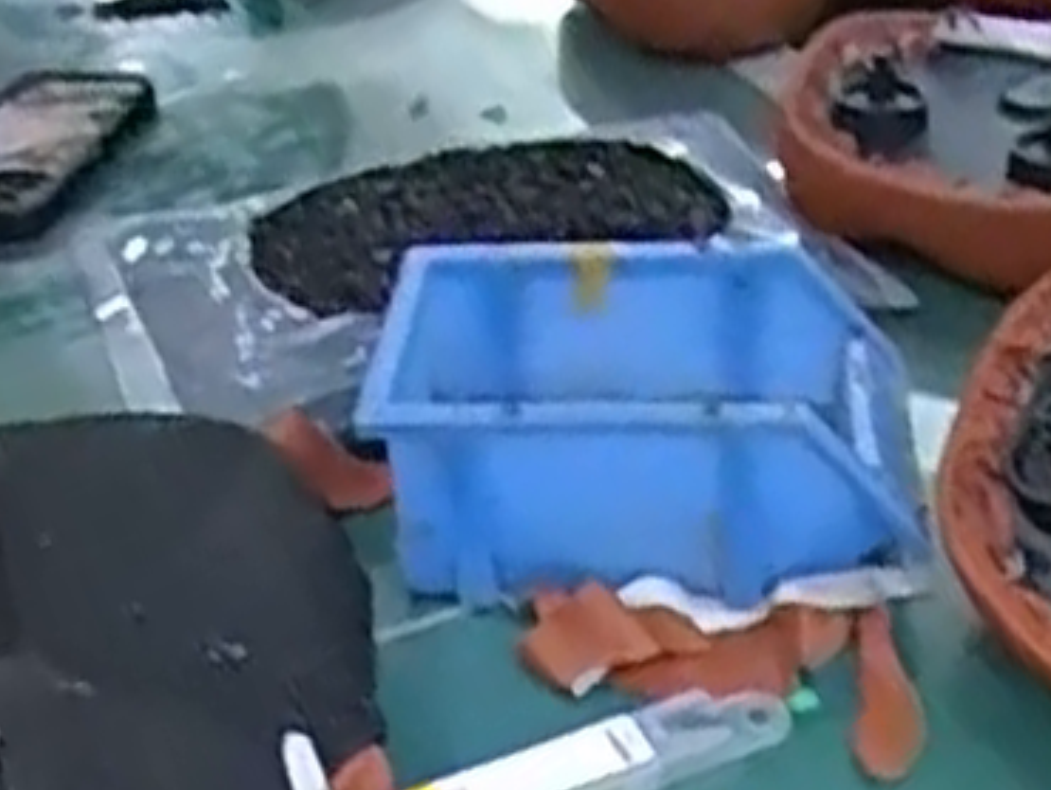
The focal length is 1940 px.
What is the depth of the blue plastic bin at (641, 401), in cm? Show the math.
Edge pixels: (358, 430), (910, 415)
Physical span ≈ 18.7 cm
Span in pixels = √((910 - 358)² + (430 - 415)²) = 552 px
Depth = focal length × physical span / span in pixels = 1940 × 18.7 / 552 = 65.7 cm
